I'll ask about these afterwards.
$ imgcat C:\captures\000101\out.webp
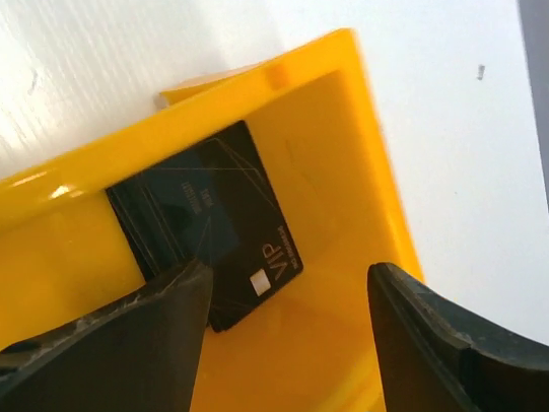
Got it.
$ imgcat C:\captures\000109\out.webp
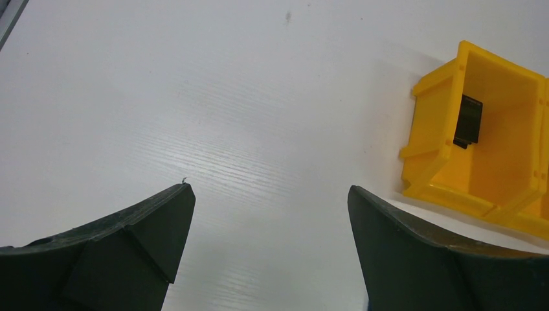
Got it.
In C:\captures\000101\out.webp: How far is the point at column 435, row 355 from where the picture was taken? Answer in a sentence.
I'd say 7.8 cm.
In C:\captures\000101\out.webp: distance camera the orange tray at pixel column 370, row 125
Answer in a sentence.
It's 14.4 cm away.
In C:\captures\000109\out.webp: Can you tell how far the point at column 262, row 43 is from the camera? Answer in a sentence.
Its depth is about 34.2 cm.
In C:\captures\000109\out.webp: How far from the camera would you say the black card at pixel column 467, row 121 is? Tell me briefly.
37.6 cm or so.
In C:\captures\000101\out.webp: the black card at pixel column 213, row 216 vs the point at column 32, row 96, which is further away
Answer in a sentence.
The black card at pixel column 213, row 216 is further away.
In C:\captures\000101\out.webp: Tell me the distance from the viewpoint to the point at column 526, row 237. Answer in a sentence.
The point at column 526, row 237 sits about 40.4 cm away.
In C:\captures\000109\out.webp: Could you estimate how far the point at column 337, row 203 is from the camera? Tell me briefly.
Roughly 32.9 cm.
